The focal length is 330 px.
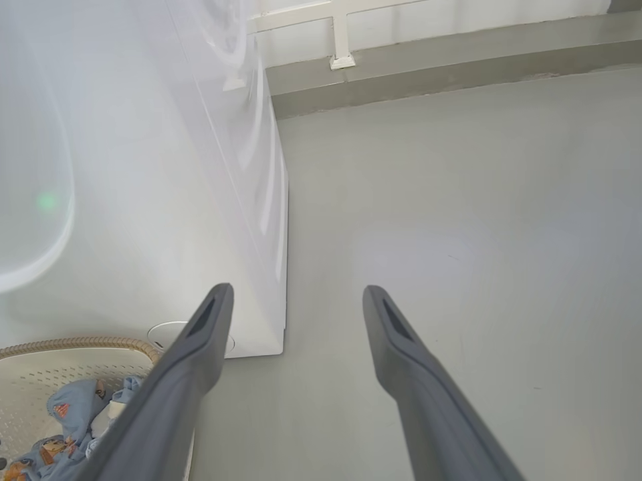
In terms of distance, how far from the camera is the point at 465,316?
0.450 meters

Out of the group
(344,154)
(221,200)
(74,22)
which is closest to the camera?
(74,22)

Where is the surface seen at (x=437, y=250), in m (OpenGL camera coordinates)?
(0.182, -0.015, -0.532)

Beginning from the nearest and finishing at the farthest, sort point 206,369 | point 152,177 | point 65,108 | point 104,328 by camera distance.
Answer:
point 206,369, point 65,108, point 152,177, point 104,328

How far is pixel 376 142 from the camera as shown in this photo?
2.505 ft

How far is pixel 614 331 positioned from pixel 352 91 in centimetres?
71.1

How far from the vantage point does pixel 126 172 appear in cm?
21.1

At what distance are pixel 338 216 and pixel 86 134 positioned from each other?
463 mm

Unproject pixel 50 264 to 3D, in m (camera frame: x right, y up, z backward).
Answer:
(-0.249, -0.022, -0.274)

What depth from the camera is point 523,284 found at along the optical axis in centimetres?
46.8

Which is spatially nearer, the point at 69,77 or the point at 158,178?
the point at 69,77

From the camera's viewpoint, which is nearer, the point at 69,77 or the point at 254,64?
the point at 69,77

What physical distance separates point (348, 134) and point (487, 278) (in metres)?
0.482

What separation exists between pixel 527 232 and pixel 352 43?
0.683 m

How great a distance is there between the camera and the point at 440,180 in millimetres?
641

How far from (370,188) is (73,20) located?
557 mm

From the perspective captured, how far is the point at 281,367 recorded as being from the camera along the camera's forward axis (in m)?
0.435

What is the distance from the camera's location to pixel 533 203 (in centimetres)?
56.8

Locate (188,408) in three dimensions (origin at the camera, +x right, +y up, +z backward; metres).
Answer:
(-0.027, -0.034, -0.064)

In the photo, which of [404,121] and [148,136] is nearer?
[148,136]

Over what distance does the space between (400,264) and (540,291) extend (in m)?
0.182

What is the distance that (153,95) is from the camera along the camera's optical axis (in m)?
0.176

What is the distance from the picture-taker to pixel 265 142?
45.7 centimetres
